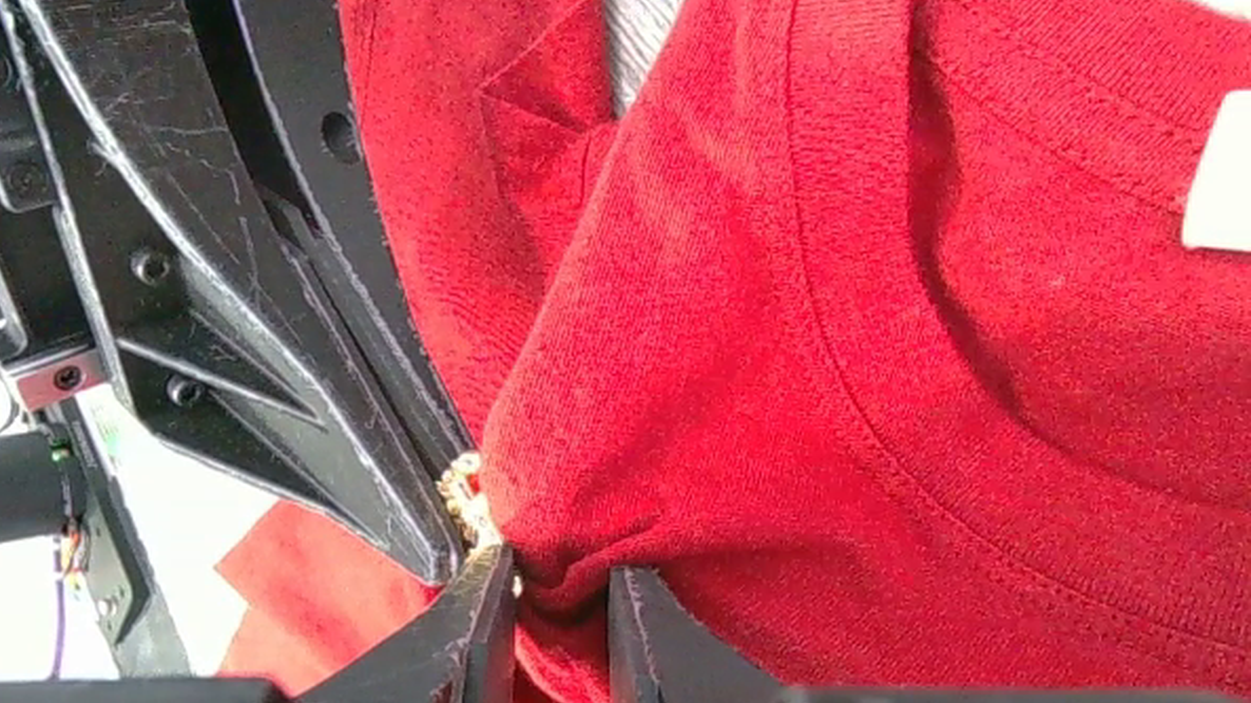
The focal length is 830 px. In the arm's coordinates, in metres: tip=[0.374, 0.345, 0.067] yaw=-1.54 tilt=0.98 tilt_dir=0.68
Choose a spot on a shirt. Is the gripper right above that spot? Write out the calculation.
Shirt: pixel (598, 541)
Where the gripper would land: (563, 565)
Error right in the image ≈ 0.012 m
Error up in the image ≈ 0.008 m
Image right, in the arm's axes = (cos(yaw), sin(yaw)) = (cos(-1.54), sin(-1.54)) = (0.031, -1.000)
Image up, in the arm's axes = (-sin(yaw), cos(yaw)) = (1.000, 0.031)
Move = error right × image right + error up × image up = 0.012 × (0.031, -1.000) + 0.008 × (1.000, 0.031) = (0.008, -0.012) m
Goal = tip + move = (0.374, 0.345) + (0.008, -0.012) = (0.382, 0.333) m
Length of the move = √(0.008² + (-0.012)²) = 0.014 m
Lined up (within 0.02 m)? 0.014 < 0.02, so yes
